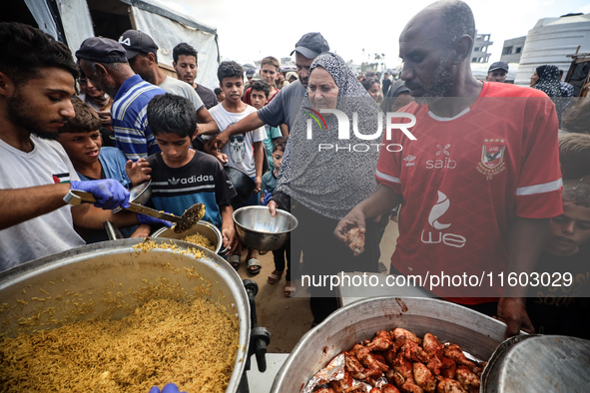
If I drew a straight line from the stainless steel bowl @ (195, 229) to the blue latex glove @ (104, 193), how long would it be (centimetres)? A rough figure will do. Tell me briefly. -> It's about 44cm.
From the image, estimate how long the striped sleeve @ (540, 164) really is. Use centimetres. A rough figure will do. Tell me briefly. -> Maybe 32cm.
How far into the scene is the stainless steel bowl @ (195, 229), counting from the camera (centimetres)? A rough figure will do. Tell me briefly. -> Roughly 114cm.
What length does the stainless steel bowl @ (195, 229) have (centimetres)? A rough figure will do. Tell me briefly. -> Approximately 27cm.
